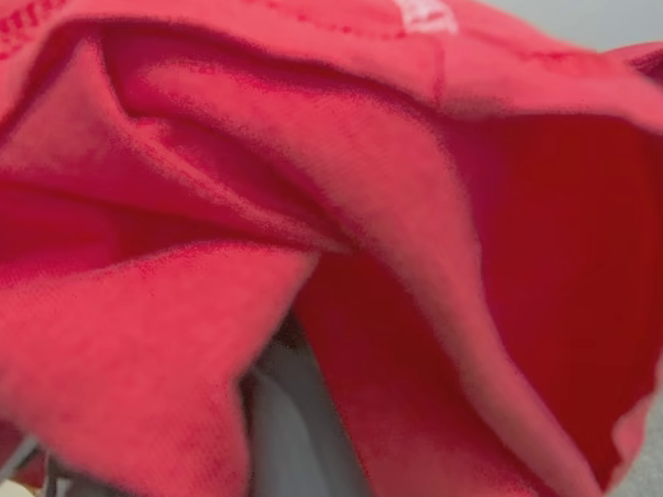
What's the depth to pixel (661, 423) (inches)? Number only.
10.2

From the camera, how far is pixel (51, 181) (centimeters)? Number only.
6.9

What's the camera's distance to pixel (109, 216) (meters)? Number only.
0.075

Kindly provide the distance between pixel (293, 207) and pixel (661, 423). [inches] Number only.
9.3

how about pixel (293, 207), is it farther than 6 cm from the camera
yes

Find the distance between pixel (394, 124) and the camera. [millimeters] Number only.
72

